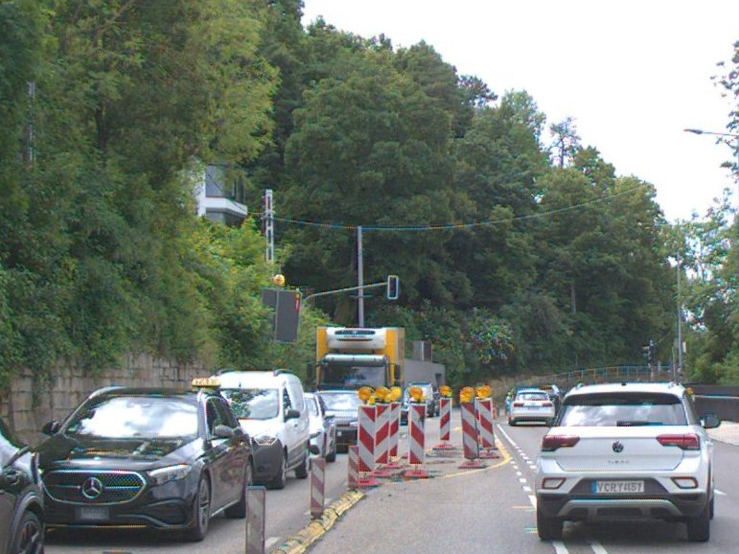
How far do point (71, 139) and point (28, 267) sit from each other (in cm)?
770

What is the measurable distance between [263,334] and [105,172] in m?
18.1

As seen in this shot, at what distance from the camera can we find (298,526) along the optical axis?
57.4ft

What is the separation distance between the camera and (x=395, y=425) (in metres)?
30.6

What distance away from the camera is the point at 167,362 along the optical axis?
117 feet

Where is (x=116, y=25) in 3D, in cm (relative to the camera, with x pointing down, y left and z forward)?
(-454, 477, 3048)

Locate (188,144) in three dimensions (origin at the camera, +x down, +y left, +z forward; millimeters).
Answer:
(-2670, 3796, 33641)

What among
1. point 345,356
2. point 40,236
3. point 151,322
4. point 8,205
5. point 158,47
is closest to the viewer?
point 8,205

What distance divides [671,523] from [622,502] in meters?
0.92

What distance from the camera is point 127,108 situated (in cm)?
3270

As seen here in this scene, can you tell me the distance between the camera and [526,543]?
610 inches

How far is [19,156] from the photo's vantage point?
81.1 feet

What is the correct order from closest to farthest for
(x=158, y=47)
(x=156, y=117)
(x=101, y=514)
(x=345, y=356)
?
(x=101, y=514)
(x=158, y=47)
(x=156, y=117)
(x=345, y=356)

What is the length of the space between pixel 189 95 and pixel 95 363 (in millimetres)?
6517

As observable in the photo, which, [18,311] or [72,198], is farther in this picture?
[72,198]

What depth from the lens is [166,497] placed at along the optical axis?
50.7 ft

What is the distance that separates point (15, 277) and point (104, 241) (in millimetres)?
5970

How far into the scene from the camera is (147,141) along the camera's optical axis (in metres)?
32.0

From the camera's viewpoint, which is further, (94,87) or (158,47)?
(94,87)

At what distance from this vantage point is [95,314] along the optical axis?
28.7 meters

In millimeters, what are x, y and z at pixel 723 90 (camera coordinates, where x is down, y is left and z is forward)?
(-8008, -15857, 68799)

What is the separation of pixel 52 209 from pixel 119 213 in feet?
11.8

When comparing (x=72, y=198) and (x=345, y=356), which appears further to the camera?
(x=345, y=356)
